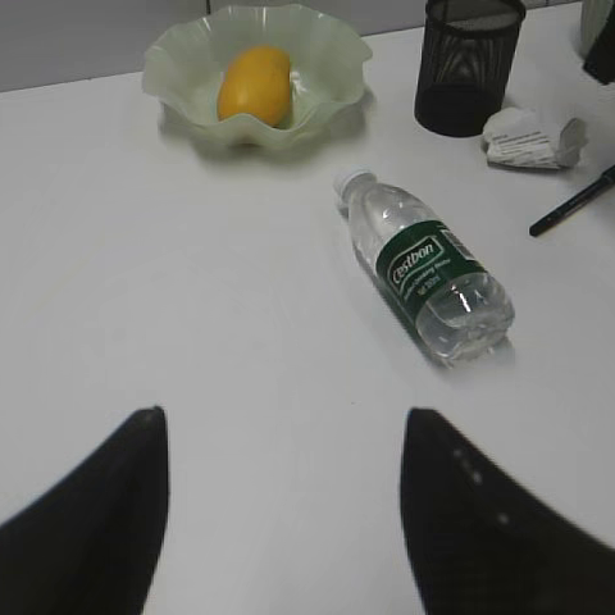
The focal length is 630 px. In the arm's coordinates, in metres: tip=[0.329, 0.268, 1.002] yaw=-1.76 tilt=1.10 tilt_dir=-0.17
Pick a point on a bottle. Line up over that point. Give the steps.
Bottle: pixel (429, 269)
Going straight down, the gripper lands: below the picture
Gap right in the picture: about 0.092 m
Gap up in the picture: about 0.223 m
Picture right, in the arm's axes = (cos(yaw), sin(yaw)) = (cos(-1.76), sin(-1.76)) = (-0.188, -0.982)
Picture up, in the arm's axes = (-sin(yaw), cos(yaw)) = (0.982, -0.188)
Move = gap right * picture right + gap up * picture up = 0.092 * (-0.188, -0.982) + 0.223 * (0.982, -0.188) = (0.202, -0.132) m
New position = tip + move = (0.329, 0.268) + (0.202, -0.132) = (0.531, 0.136) m
Distance to move = sqrt(0.202^2 + (-0.132)^2) = 0.241 m
Already lined up (within 0.02 m)? 0.241 >= 0.02, so no
